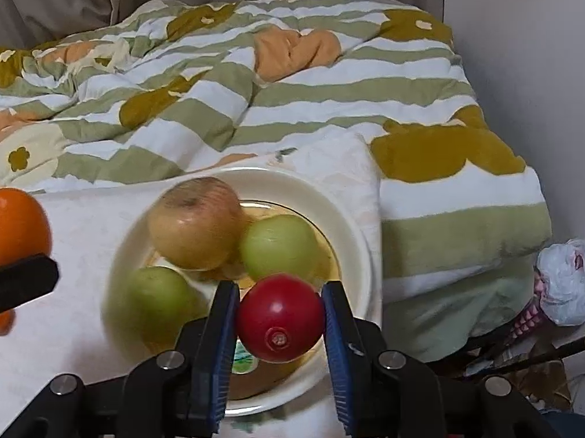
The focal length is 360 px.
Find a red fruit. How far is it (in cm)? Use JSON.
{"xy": [281, 316], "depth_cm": 10.0}
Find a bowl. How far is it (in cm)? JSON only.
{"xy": [255, 182], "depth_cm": 30.4}
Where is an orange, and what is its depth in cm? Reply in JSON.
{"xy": [4, 229], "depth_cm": 12.2}
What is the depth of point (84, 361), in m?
0.24
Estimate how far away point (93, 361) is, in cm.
24.3
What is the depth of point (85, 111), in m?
0.79
